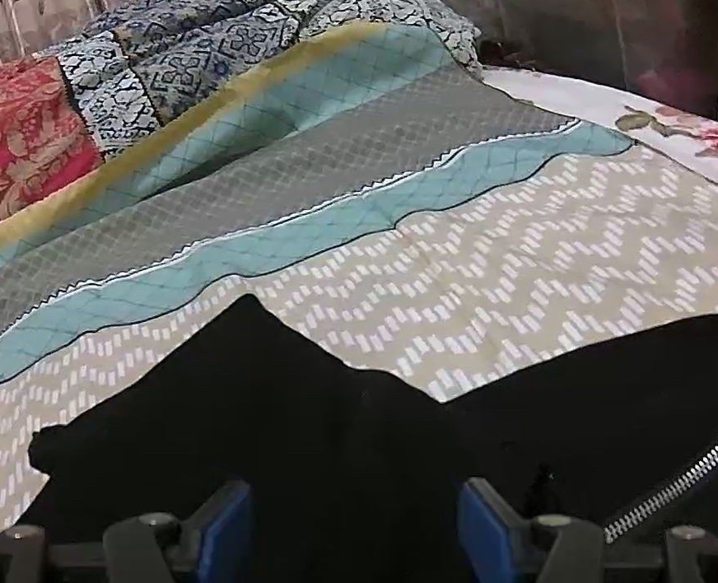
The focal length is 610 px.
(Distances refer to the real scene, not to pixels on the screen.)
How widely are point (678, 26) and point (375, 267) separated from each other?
47.1 cm

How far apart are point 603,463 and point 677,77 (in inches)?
22.44

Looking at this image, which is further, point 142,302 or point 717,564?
point 142,302

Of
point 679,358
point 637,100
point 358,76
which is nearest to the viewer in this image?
point 679,358

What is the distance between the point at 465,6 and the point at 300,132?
16.87 inches

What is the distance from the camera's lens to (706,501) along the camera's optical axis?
189 millimetres

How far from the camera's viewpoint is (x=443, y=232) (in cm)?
42.7

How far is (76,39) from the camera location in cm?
72.7

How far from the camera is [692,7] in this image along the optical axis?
54.9 centimetres

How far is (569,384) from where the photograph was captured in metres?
0.265

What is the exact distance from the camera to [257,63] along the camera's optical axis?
72.2cm

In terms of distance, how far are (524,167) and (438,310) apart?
19.2 centimetres

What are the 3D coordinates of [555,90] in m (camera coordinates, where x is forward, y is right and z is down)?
(0.641, 0.217, -0.227)

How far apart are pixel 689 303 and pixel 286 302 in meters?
0.246

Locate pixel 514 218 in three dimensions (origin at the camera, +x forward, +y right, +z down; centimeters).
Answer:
(42.2, 10.8, -5.2)

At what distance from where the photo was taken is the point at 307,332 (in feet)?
1.202

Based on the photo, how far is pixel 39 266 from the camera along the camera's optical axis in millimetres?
524

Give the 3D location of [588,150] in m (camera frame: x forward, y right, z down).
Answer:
(0.489, 0.193, -0.122)

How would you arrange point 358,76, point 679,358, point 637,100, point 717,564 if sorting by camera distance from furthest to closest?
point 358,76 > point 637,100 > point 679,358 > point 717,564

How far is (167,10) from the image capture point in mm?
753

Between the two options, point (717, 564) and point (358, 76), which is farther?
point (358, 76)

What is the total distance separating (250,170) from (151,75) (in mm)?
224
